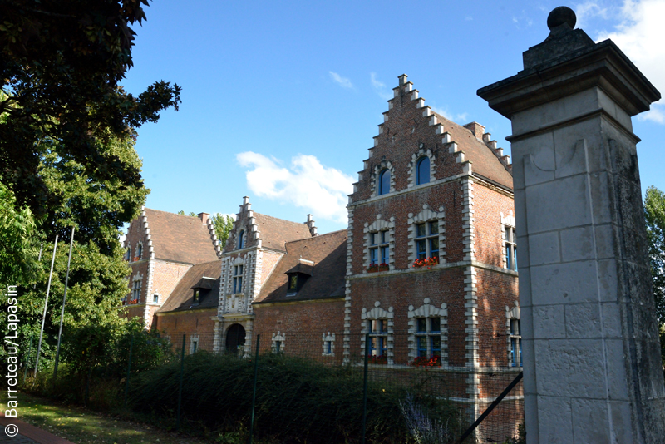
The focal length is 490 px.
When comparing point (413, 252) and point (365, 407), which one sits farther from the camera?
point (413, 252)

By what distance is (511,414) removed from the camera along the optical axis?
1956cm

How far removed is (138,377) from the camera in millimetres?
14438

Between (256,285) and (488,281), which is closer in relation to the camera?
(488,281)

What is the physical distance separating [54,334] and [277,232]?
1508cm

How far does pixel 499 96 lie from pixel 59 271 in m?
23.9

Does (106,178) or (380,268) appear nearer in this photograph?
(106,178)

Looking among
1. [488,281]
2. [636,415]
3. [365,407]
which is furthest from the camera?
[488,281]

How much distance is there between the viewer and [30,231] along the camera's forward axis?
14.2 meters

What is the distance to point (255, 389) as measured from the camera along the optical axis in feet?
33.9

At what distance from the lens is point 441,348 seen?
18750 millimetres

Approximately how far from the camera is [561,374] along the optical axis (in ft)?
13.9

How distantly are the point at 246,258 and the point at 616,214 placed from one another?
28768 millimetres

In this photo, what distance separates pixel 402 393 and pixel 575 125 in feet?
19.8

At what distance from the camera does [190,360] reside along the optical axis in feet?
42.3

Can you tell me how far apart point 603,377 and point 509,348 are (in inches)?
662

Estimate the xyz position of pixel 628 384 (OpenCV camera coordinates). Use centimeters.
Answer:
(236, 130, 391)

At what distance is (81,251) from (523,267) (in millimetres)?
24147

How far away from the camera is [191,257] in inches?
1709

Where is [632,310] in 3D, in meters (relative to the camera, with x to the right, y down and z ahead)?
(2.47, 0.73, 4.05)

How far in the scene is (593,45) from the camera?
436 centimetres

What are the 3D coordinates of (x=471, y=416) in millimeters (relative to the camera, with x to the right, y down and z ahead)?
(4826, 6757, 17016)

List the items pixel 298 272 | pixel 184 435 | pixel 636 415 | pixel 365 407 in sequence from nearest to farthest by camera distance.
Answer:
pixel 636 415 → pixel 365 407 → pixel 184 435 → pixel 298 272
